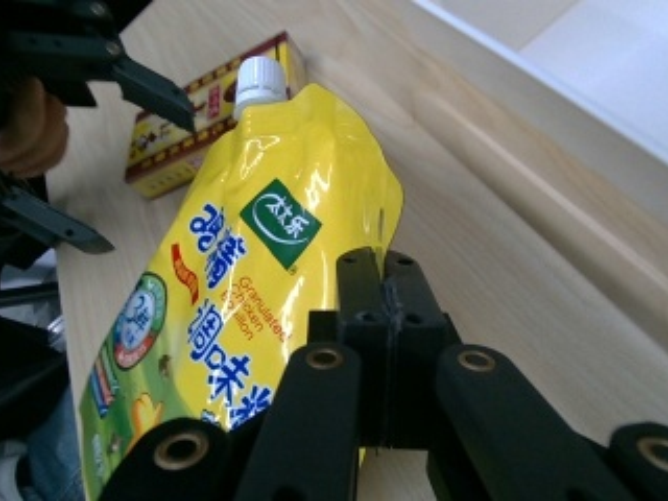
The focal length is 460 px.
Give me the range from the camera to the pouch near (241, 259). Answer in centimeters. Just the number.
14.9
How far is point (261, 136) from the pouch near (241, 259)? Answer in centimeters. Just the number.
4.8
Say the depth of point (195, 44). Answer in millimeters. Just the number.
357
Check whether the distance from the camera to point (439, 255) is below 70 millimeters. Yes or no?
no
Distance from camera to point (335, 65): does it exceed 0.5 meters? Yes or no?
no
